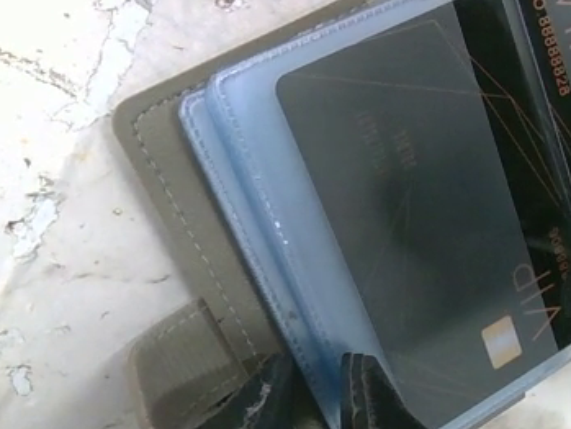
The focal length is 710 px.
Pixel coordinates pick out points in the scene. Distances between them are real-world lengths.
Q: How far is point 61,95 to point 445,252?
A: My estimate is 83 mm.
Q: From the camera, how far is point 352,331?
A: The camera is 148 mm from point 352,331.
Q: What's the depth of point 251,313 in this frame?
A: About 149 mm.
Q: Could you work out the distance between point 352,331 and point 251,313?
A: I'd say 22 mm.
Q: quick q: point 445,252 under 61 mm from the cam? Answer yes or no.
A: No.
Q: What's the depth to point 359,18?
A: Point 359,18 sits about 143 mm away.
Q: Find out if point 233,333 is farther than 400 mm from the camera
Answer yes or no.
A: No.
